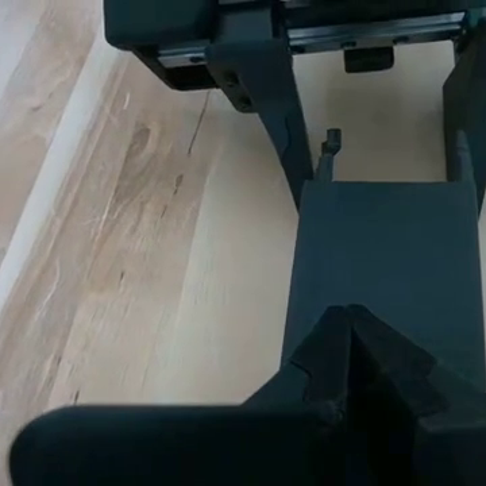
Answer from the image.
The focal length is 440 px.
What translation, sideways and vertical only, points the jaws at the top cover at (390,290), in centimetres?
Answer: 1.3cm right and 0.3cm up, roughly.
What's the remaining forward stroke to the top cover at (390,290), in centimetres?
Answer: 0.9cm in the pointing direction.
